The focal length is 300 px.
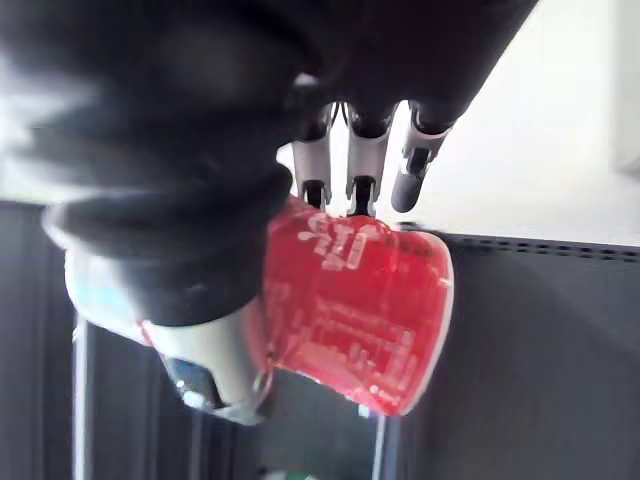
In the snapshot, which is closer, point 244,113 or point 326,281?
point 244,113

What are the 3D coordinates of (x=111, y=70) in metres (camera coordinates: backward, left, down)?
(-0.038, 0.025, -0.023)

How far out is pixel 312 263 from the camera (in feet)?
0.323

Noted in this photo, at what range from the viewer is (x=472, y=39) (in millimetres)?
67

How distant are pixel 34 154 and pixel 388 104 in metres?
0.078

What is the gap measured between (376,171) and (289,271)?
0.085 metres

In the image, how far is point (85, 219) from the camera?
5.2cm

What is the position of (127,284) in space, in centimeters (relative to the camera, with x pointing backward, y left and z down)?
(-6.0, 3.6, 0.6)

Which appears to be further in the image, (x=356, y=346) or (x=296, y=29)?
(x=356, y=346)

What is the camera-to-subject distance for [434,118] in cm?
10.6

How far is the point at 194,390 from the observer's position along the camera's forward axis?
0.079m

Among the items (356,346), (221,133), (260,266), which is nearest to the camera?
(221,133)

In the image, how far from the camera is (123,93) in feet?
0.132

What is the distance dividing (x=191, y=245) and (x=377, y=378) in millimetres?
70

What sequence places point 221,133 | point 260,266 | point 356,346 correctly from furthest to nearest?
point 356,346
point 260,266
point 221,133

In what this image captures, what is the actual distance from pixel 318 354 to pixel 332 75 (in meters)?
0.076

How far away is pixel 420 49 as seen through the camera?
68mm

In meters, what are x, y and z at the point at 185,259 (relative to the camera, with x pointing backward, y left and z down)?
(-0.056, 0.023, 0.001)

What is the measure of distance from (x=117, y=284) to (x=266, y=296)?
4.5 cm

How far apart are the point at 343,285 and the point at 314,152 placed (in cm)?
8.0

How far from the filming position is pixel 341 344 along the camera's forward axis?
0.095 metres

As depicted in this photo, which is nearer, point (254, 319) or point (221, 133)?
point (221, 133)

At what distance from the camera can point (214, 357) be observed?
7.3cm
